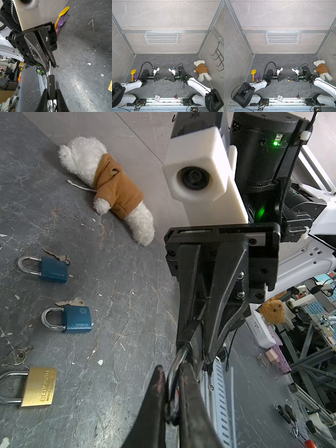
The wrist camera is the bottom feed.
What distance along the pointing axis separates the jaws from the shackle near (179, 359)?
0.5 cm
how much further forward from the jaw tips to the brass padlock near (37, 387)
6.4 cm
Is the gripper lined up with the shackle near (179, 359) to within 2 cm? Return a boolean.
true
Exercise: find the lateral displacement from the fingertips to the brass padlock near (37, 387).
left 14.0 cm
